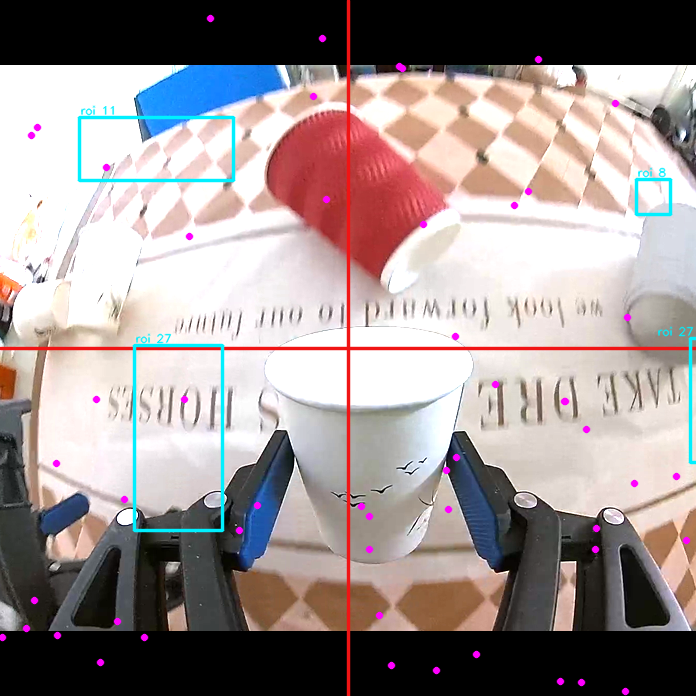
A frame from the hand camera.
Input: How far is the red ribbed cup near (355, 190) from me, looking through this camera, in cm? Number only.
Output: 15.8
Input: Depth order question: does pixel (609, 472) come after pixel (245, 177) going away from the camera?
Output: no
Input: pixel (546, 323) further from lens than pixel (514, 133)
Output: no
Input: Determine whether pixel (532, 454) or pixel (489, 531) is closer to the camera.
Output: pixel (489, 531)
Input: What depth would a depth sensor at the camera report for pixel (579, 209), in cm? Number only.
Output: 20.4
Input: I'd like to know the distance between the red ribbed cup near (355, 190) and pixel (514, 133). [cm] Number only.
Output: 22.9
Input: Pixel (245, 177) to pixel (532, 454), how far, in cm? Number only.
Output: 33.6
